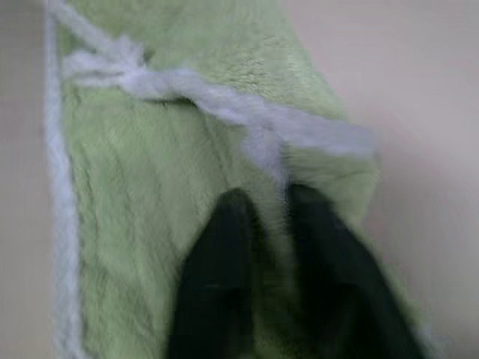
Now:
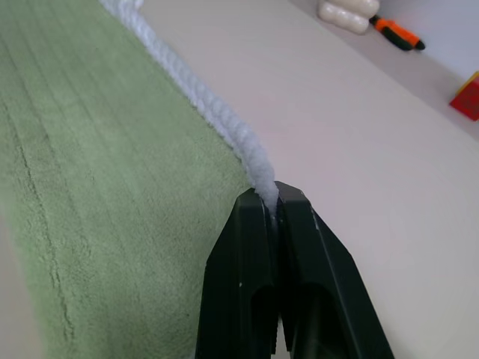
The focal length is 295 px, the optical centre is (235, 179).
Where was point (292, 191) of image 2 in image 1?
on the gripper
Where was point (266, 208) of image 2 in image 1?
on the gripper
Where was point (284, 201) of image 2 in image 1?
on the gripper
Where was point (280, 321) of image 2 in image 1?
on the gripper
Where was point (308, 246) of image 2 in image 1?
on the gripper
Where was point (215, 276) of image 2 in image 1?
on the gripper
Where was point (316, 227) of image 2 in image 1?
on the gripper
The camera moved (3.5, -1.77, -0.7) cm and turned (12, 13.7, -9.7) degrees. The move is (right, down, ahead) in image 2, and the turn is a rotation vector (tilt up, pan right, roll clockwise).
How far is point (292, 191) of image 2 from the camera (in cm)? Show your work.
Match in image 1: it moves with the camera, so can't triangulate
Estimated depth ≈ 8.4 cm
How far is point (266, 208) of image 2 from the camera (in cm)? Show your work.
Match in image 1: it moves with the camera, so can't triangulate
Estimated depth ≈ 7.8 cm
